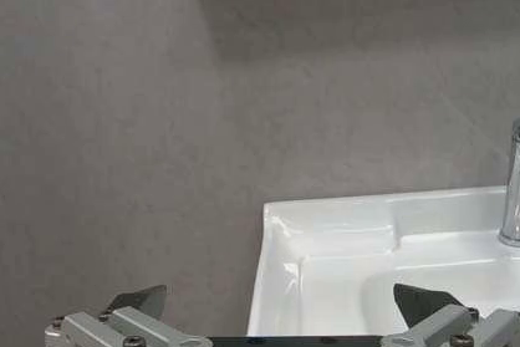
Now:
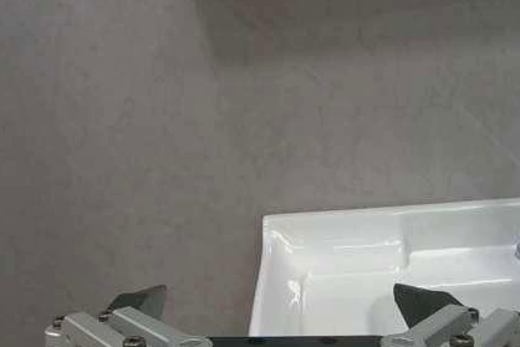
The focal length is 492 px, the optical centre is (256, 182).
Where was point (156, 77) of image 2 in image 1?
[164, 74]
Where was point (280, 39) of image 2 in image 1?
[279, 38]
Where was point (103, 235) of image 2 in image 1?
[114, 223]
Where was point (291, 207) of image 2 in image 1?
[290, 195]
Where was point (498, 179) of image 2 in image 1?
[482, 169]
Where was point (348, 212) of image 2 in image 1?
[343, 199]
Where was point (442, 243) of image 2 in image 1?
[430, 228]
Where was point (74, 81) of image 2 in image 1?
[87, 78]
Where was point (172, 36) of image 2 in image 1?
[179, 36]
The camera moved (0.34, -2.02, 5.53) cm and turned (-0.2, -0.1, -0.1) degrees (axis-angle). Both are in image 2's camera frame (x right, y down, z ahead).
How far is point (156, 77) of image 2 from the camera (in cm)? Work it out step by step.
Same point in image 1: (164, 74)
Lens distortion: small
Corrected for the turn = (164, 74) rotated by (0.2, 0.1, 0.1) degrees = (165, 72)
Disparity in x = 165 − 156 = 9 px, too small to triangulate
Depth by eye ≈ 74.5 cm
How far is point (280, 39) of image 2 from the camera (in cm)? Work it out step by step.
Same point in image 1: (279, 38)
Lens distortion: small
Corrected for the turn = (279, 38) rotated by (0.2, 0.1, 0.1) degrees = (280, 36)
Disparity in y = 36 − 39 = -3 px, too small to triangulate
Depth by eye ≈ 71.3 cm
